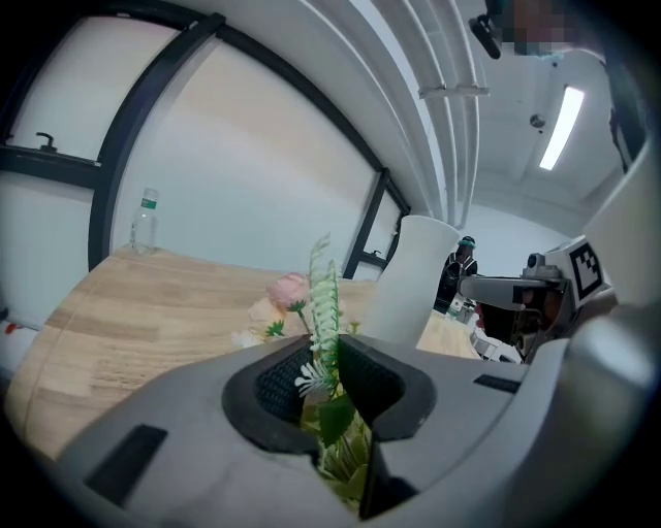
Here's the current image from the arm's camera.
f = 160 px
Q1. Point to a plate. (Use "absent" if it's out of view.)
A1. absent

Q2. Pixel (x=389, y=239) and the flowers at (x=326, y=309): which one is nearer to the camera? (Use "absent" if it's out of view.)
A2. the flowers at (x=326, y=309)

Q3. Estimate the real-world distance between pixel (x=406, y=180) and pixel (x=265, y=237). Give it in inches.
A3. 57.8 inches

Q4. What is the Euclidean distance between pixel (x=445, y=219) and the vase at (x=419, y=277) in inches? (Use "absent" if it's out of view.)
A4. 119.4 inches

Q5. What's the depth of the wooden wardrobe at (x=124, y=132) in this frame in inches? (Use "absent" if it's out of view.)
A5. absent

